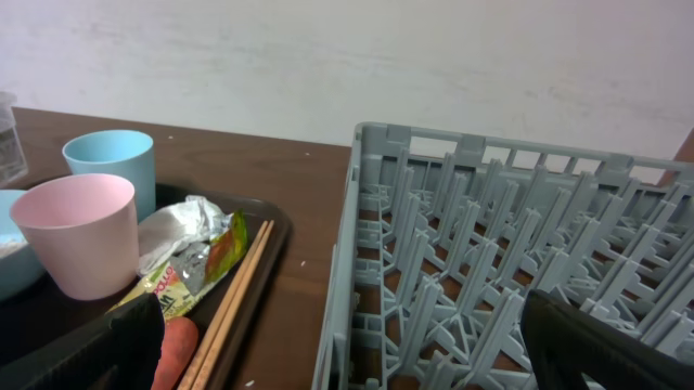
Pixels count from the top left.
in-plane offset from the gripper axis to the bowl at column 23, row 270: left by 25.6 centimeters / down by 10.0 centimeters
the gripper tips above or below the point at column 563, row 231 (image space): below
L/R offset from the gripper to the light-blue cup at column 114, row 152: left by 23.8 centimeters
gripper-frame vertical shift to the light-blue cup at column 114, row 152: down by 3.9 centimeters
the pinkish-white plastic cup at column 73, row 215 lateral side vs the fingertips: left
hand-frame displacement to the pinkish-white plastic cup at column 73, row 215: left by 22.6 centimeters / down by 6.5 centimeters / forward by 18.3 centimeters
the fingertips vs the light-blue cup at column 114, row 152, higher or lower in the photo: lower
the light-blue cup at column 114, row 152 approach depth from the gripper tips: 27.1 centimeters
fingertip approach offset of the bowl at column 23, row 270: 15.3 centimeters
